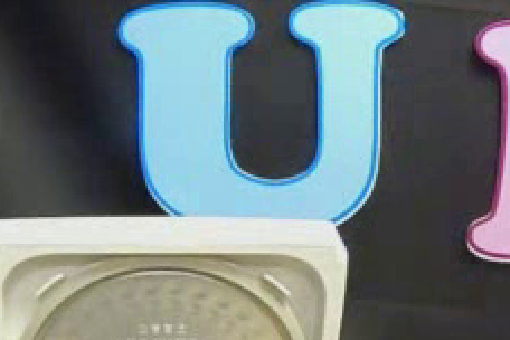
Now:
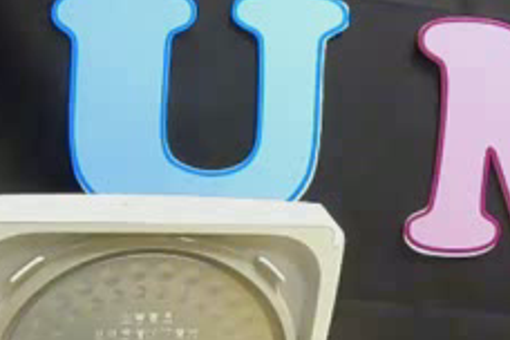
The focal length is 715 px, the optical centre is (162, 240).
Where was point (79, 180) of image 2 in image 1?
[150, 191]
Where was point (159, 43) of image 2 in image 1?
[220, 58]
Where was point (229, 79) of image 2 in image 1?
[289, 91]
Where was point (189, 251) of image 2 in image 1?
[196, 269]
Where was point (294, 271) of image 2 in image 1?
[300, 287]
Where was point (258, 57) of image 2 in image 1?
[316, 68]
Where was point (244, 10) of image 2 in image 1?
[301, 22]
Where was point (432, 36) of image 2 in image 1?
[490, 41]
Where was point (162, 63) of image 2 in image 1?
[224, 77]
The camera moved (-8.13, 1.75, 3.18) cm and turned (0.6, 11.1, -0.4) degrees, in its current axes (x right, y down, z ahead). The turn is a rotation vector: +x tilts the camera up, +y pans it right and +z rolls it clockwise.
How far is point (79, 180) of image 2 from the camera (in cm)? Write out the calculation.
In image 1: (150, 191)
Lens distortion: too large to triangulate
Depth by eye ≈ 78.1 cm
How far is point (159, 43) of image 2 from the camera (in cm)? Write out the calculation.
In image 1: (220, 58)
Lens distortion: too large to triangulate
Depth by eye ≈ 75.3 cm
